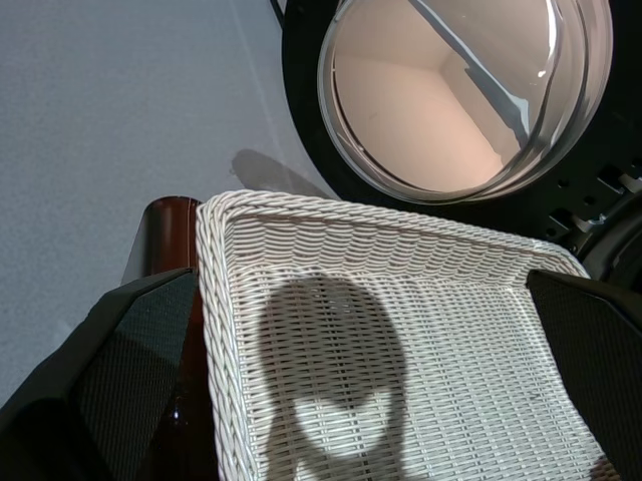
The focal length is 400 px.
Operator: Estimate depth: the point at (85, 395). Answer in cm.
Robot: Approximately 6.3 centimetres.
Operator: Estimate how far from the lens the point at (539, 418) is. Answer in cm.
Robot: 36.3 centimetres from the camera.
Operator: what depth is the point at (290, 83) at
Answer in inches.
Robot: The camera is 21.1 inches from the point at (290, 83).
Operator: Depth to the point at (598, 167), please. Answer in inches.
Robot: About 15.2 inches.
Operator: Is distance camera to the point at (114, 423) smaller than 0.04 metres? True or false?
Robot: false
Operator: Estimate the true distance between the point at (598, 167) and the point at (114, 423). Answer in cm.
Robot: It comes to 45.9 centimetres.
